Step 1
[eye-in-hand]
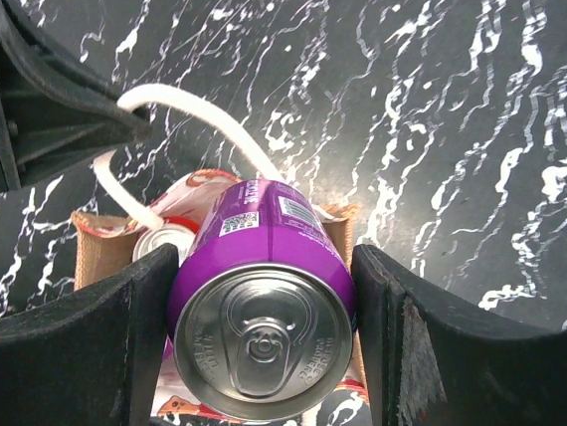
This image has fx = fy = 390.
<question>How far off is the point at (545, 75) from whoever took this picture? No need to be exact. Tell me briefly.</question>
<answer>Its depth is about 418 millimetres.</answer>
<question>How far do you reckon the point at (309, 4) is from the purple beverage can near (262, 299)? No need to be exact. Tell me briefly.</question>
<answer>Roughly 391 millimetres in a straight line.</answer>
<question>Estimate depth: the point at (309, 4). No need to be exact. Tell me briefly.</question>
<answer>It's roughly 414 millimetres from the lens.</answer>
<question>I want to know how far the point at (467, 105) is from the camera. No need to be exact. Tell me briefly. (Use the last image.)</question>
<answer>That's 417 millimetres.</answer>
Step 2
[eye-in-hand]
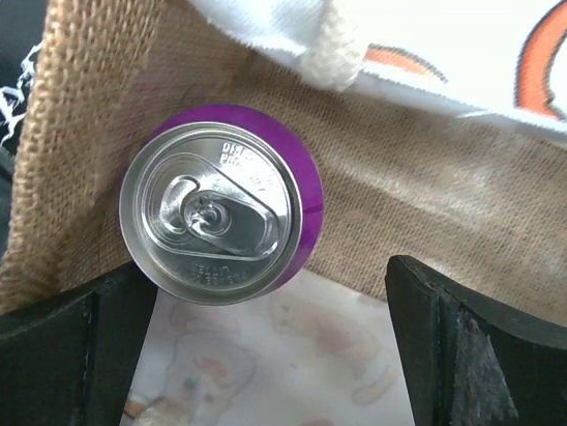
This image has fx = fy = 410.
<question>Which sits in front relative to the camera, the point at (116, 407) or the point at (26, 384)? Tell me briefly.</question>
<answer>That's the point at (26, 384).</answer>
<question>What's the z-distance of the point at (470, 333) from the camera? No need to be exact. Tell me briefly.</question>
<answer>84 millimetres, roughly.</answer>
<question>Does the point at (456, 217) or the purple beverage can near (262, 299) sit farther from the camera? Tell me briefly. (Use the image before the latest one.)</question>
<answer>The point at (456, 217).</answer>
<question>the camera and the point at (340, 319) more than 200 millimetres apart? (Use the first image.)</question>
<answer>No</answer>
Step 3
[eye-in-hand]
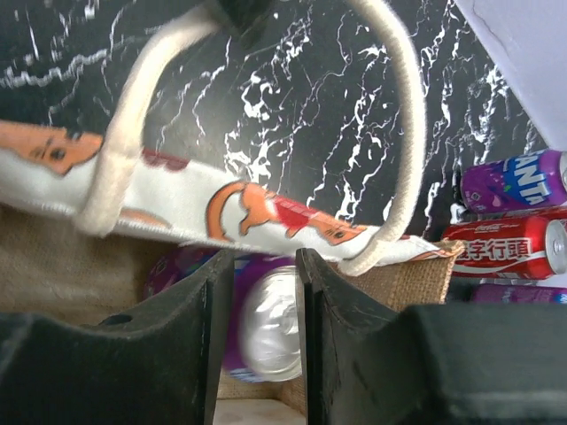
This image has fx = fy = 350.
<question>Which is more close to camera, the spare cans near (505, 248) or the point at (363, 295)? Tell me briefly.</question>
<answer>The point at (363, 295) is closer.</answer>
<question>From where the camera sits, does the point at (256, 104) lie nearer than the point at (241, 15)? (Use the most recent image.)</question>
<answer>No</answer>
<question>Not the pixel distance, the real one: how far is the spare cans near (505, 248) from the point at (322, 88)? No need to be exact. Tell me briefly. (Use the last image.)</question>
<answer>I get 244 millimetres.</answer>
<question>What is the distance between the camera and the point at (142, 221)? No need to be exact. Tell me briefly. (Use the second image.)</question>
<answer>The camera is 117 millimetres from the point at (142, 221).</answer>
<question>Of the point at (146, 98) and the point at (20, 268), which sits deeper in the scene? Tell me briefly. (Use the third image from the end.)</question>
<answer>The point at (20, 268) is further.</answer>
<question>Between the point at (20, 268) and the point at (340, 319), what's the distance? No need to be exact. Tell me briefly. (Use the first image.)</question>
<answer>~414 millimetres</answer>
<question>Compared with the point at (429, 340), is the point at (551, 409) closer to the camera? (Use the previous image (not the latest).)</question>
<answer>Yes</answer>
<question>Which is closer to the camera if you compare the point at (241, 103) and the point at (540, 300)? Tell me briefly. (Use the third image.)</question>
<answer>The point at (241, 103) sits closer.</answer>
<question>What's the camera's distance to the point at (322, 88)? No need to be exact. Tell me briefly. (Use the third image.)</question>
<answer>I'd say 348 millimetres.</answer>
